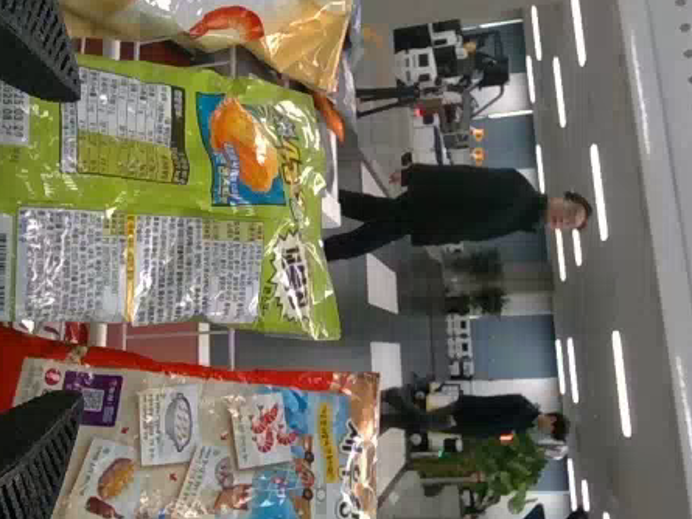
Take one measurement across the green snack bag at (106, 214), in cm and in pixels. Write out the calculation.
Real size ≈ 13.2 cm
Edge pixels: (102, 57), (110, 320)
Size in pixels = √((110 - 102)² + (320 - 57)²) = 263 px
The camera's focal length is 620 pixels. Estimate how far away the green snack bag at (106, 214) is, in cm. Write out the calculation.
Depth = focal length · real size / size in pixels = 620 · 13.2 / 263 = 31.1 cm
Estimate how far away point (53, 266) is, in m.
0.286
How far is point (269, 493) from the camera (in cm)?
32.6
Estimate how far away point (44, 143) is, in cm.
28.6
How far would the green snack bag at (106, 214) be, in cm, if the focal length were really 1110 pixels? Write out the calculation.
Depth = focal length · real size / size in pixels = 1110 · 13.2 / 263 = 55.7 cm
